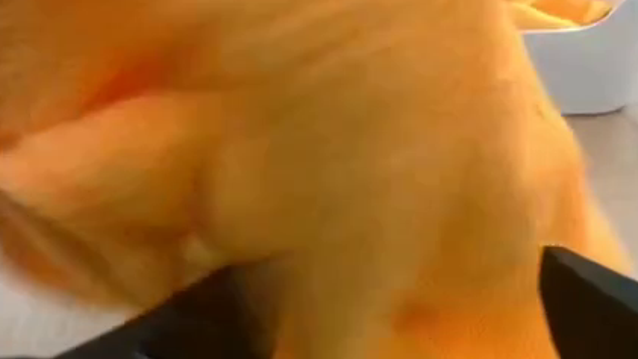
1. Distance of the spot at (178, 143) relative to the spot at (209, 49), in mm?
16
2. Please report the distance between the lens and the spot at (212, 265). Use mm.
93
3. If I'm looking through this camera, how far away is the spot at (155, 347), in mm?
63
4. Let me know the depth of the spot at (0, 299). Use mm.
256
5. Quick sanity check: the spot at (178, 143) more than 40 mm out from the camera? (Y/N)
Y
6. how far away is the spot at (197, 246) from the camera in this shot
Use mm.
91
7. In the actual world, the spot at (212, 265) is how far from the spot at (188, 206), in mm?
13
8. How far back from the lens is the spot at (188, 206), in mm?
88
